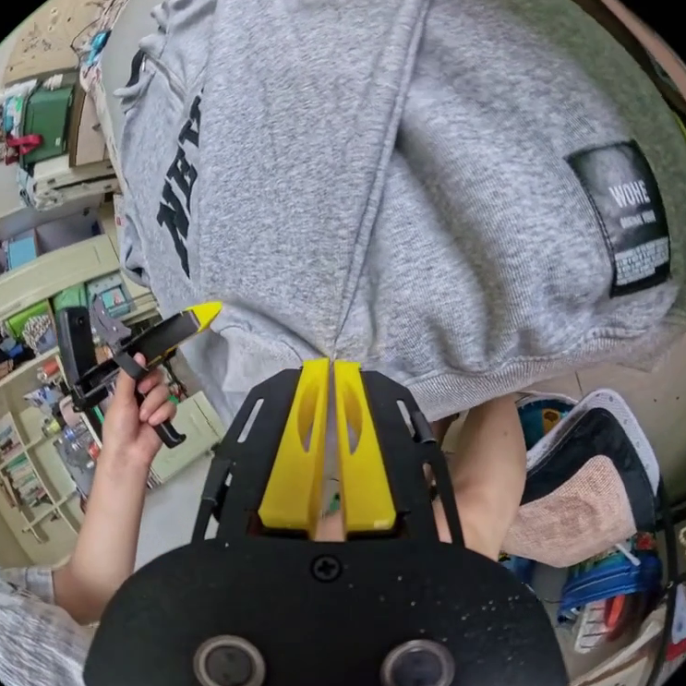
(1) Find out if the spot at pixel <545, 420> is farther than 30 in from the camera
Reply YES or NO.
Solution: NO
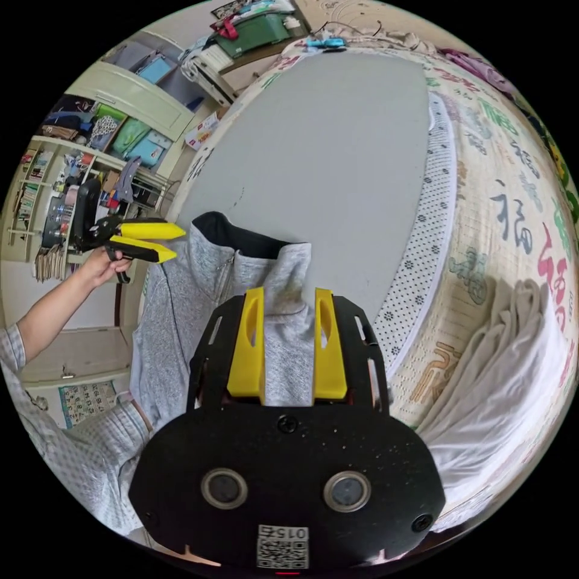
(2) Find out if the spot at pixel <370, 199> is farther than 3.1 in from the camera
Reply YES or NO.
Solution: YES
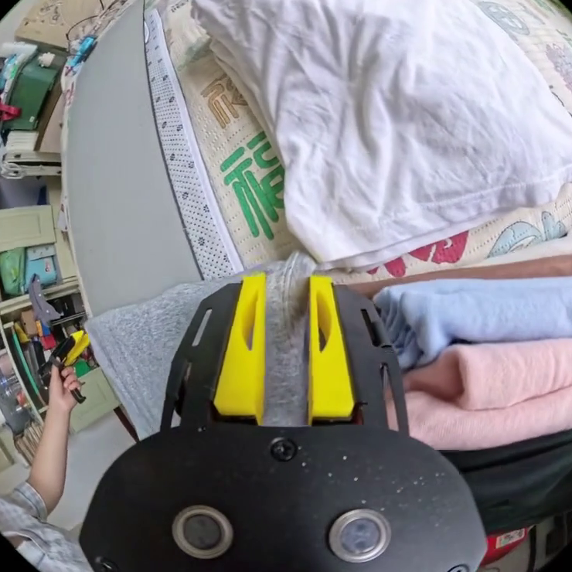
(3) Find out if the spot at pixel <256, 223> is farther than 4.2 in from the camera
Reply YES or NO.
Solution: YES
